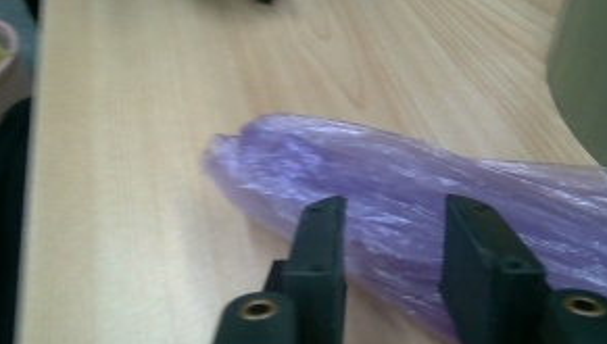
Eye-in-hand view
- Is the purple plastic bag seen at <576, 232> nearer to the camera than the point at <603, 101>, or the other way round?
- The purple plastic bag seen at <576, 232>.
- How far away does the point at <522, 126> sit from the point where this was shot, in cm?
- 17 centimeters.
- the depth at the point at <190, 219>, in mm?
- 155 millimeters.
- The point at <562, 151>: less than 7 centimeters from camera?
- No.
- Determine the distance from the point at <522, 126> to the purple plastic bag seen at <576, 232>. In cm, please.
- 6 centimeters.
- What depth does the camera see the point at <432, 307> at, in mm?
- 112 millimeters.
